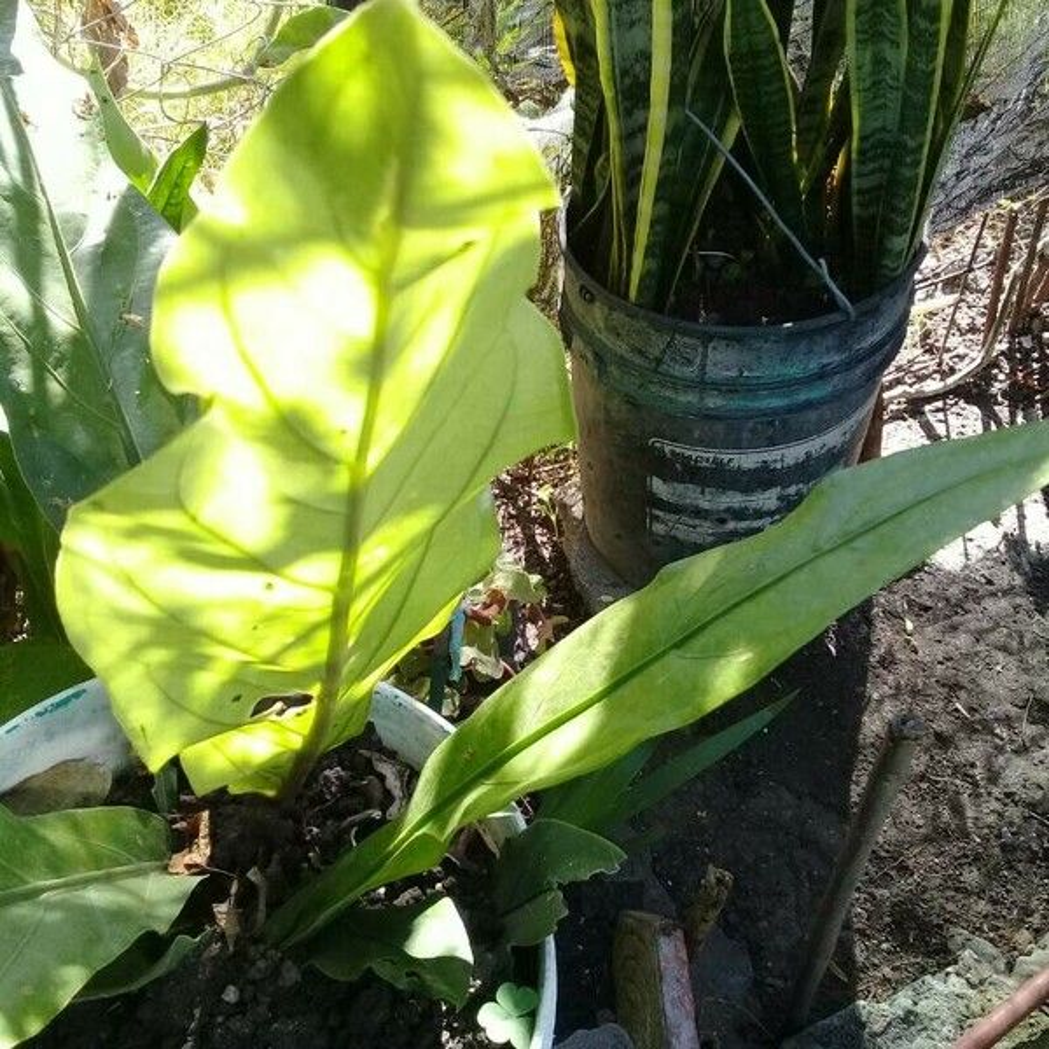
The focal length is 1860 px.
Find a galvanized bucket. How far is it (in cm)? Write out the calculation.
Position in the image: (712, 416)
Opposite edges: (579, 462), (901, 343)
Span in pixels = sqrt((901 - 579)^2 + (462 - 343)^2) = 343 px
True span: about 30.0 cm
Depth = focal length * true span / span in pixels = 1860 * 30.0 / 343 = 162.7 cm
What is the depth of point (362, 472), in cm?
98.6
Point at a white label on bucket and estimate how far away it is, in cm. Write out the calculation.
Position in the image: (722, 502)
Opposite edges: (649, 516), (861, 434)
Span in pixels = sqrt((861 - 649)^2 + (516 - 434)^2) = 227 px
True span: about 20.6 cm
Depth = focal length * true span / span in pixels = 1860 * 20.6 / 227 = 168.8 cm
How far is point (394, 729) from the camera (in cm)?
128.5
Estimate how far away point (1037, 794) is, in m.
1.705
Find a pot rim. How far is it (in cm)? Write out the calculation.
Position in the image: (740, 329)
Opposite edges: (579, 284), (904, 291)
Span in pixels = sqrt((904 - 579)^2 + (291 - 284)^2) = 325 px
True span: about 27.3 cm
Depth = focal length * true span / span in pixels = 1860 * 27.3 / 325 = 156.2 cm
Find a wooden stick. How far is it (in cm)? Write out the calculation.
Position in the image: (1000, 273)
Opposite edges: (985, 345), (1014, 208)
Span in pixels = sqrt((1014 - 985)^2 + (345 - 208)^2) = 140 px
True span: about 14.5 cm
Depth = focal length * true span / span in pixels = 1860 * 14.5 / 140 = 192.6 cm
